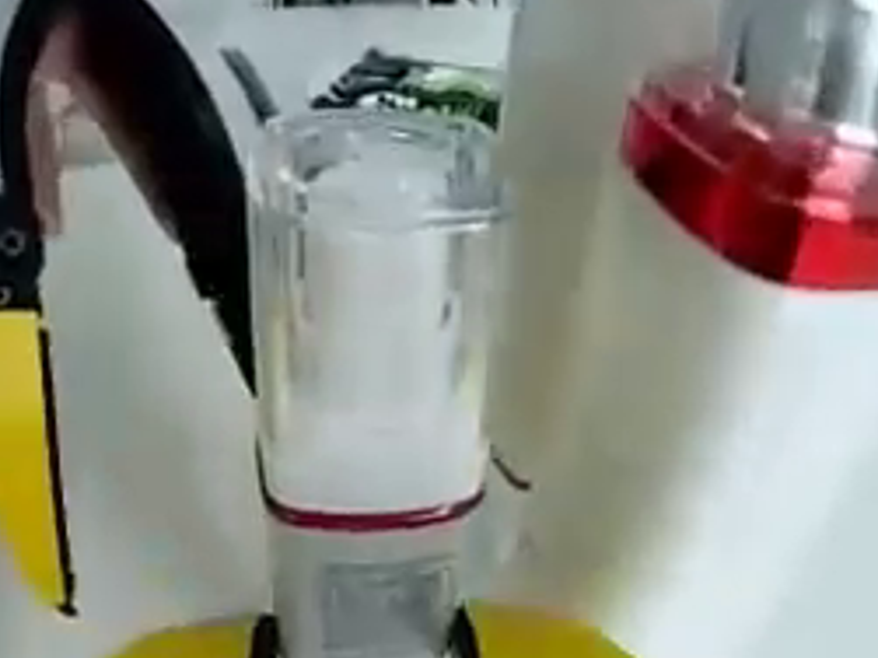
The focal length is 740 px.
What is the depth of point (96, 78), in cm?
16.4
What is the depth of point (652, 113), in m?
0.078
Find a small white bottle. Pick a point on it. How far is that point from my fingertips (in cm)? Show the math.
Where the fingertips would meet: at (431, 591), depth: about 12.8 cm
Small white bottle: at (372, 201), depth: about 7.2 cm
Ahead = object depth - fingertip depth = 7.2 - 12.8 = -5.6 cm
Right of the fingertips: about -1.1 cm
Down from the fingertips: about -6.4 cm
Distance = sqrt(ahead^2 + right^2 + down^2) = sqrt((-5.6)^2 + (-1.1)^2 + (-6.4)^2) = 8.6 cm
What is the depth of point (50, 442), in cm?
10.5
